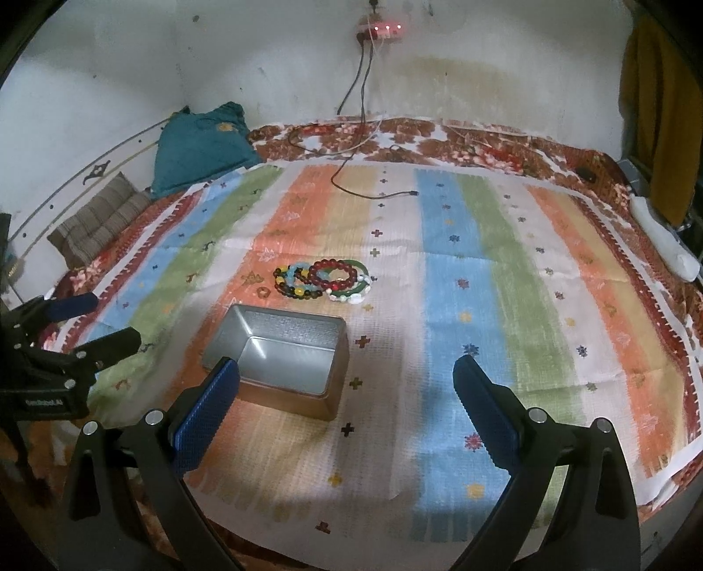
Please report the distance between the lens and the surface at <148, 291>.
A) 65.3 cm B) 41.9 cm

B) 41.9 cm

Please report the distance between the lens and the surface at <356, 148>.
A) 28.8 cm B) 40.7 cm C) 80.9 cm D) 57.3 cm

C) 80.9 cm

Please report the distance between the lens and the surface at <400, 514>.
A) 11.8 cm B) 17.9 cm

B) 17.9 cm

